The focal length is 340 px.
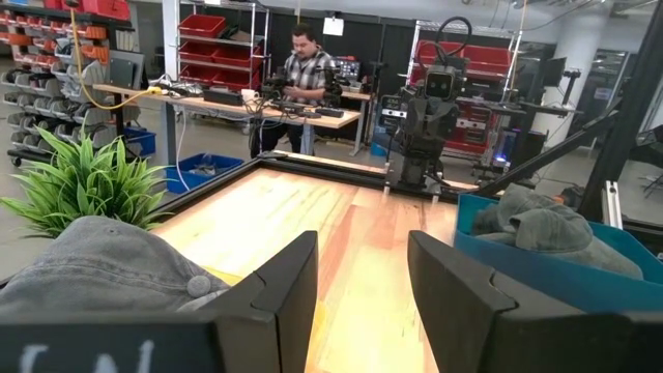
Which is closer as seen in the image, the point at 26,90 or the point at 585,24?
the point at 26,90

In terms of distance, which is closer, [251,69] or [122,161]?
[122,161]

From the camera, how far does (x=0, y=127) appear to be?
9.759ft

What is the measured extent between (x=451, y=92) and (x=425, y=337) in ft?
1.291

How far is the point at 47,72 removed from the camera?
2.837 meters

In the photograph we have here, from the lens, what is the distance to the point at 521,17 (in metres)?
3.807

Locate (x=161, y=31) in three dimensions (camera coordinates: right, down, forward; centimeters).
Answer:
(-211.0, -192.6, 404.7)

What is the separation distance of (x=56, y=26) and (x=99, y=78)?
1.842 ft

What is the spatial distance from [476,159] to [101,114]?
3.645 metres

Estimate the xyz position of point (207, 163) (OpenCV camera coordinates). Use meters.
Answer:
(-1.227, -0.258, 3.242)

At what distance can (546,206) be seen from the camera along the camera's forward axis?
1.564 feet

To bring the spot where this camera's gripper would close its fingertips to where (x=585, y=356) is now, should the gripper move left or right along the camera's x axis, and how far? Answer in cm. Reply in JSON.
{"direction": "right", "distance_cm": 2.0}

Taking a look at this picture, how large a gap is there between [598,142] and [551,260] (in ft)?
1.416

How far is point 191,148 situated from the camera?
342.1 centimetres

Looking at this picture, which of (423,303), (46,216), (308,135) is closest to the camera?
(423,303)

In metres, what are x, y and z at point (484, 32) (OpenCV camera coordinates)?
(1.782, -1.869, 3.957)

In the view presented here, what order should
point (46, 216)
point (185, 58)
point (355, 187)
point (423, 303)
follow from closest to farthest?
point (423, 303) < point (46, 216) < point (355, 187) < point (185, 58)

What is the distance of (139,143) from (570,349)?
147.34 inches

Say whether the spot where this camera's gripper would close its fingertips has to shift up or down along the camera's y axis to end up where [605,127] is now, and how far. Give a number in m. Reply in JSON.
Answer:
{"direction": "up", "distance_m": 0.139}

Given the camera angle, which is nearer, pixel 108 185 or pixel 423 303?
pixel 423 303

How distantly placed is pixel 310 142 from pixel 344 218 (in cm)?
189.2

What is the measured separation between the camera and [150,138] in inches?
130.18

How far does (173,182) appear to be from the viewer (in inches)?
112.36

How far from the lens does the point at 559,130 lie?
11.359 feet

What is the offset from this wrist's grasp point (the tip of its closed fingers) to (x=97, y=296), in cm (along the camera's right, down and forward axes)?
(-15.9, 4.8, 10.0)

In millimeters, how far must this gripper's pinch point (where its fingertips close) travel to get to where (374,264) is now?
382

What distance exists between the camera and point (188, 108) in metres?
2.350
